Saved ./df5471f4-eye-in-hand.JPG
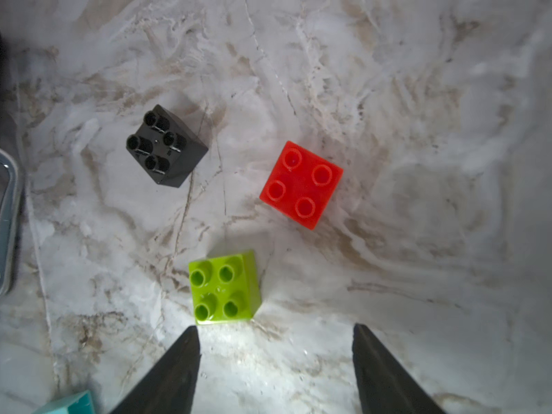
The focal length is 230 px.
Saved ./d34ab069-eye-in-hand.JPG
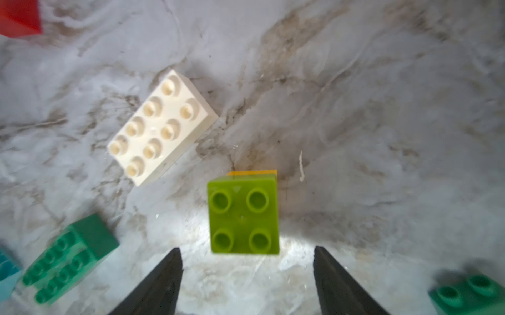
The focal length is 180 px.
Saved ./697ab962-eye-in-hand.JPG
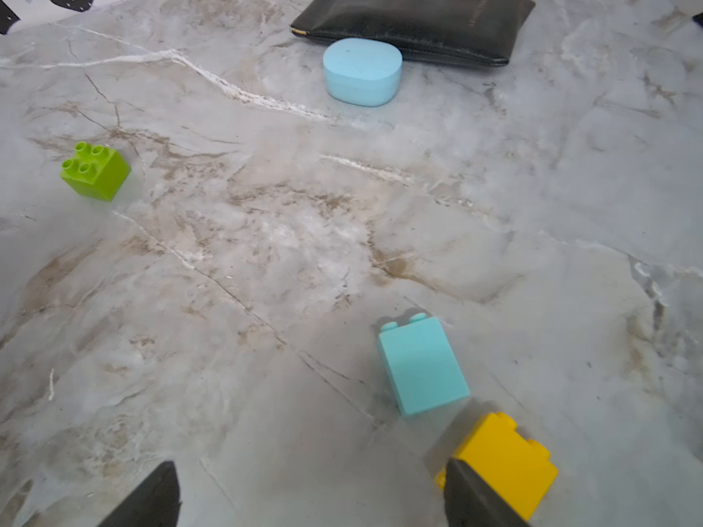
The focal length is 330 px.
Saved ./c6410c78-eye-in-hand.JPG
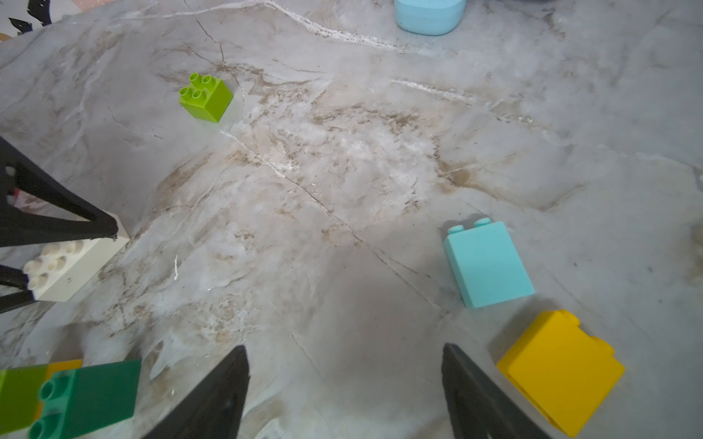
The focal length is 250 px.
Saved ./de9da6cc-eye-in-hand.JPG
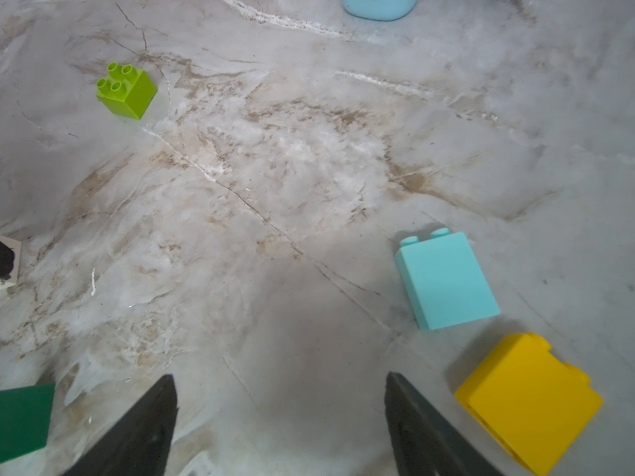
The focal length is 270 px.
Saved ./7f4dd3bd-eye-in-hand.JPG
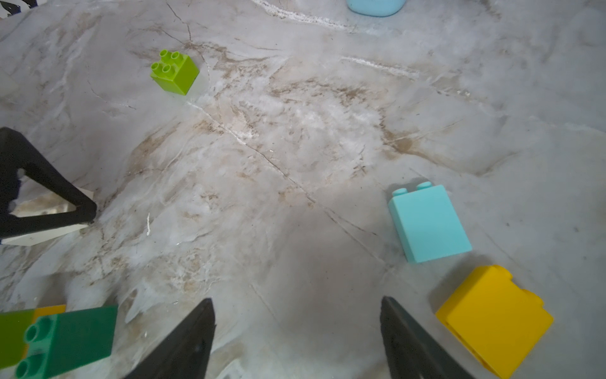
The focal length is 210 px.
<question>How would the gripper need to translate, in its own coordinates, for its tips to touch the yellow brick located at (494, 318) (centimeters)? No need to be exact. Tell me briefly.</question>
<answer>The fingertips need to go 10 cm right, 2 cm down and 1 cm forward.</answer>
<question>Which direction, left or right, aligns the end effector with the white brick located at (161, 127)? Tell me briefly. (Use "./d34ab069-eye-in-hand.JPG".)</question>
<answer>The answer is left.</answer>
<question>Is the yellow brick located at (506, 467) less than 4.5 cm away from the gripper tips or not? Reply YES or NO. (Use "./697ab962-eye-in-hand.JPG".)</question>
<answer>NO</answer>
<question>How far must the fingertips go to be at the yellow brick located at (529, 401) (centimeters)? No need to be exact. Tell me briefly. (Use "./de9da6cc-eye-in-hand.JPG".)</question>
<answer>That's about 10 cm.</answer>
